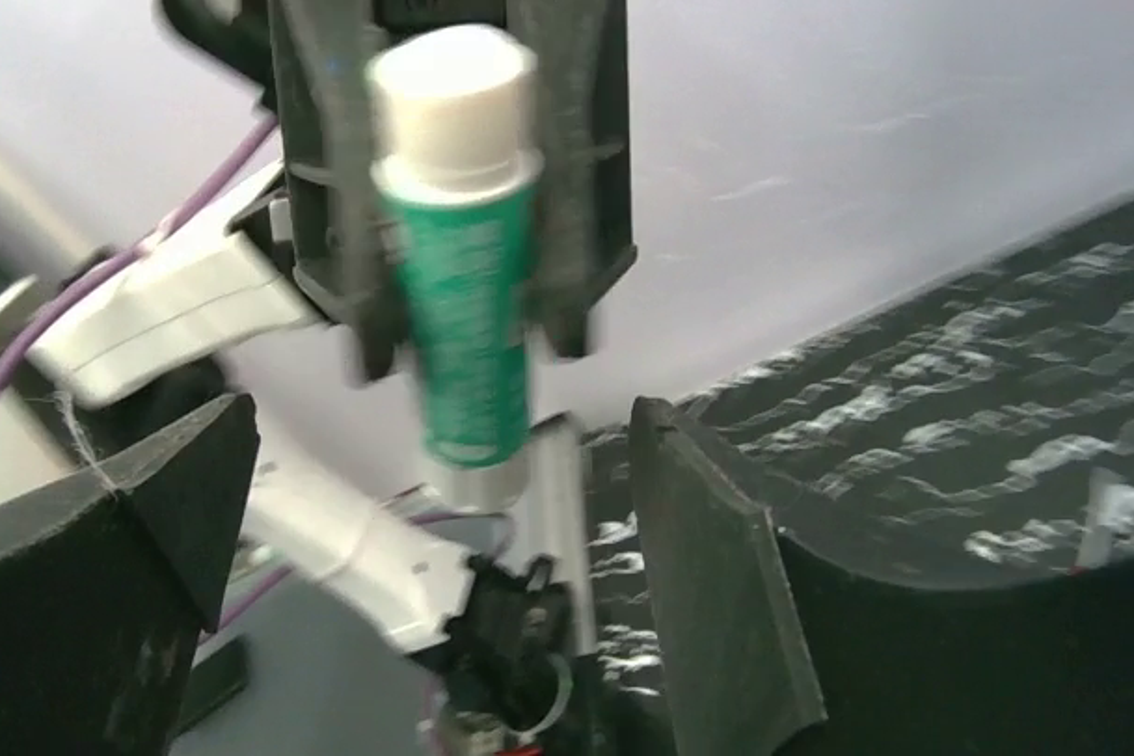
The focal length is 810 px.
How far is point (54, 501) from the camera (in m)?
0.093
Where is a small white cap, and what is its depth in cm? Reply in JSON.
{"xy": [453, 77], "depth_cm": 9.8}
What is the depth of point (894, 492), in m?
0.572
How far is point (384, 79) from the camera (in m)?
0.101
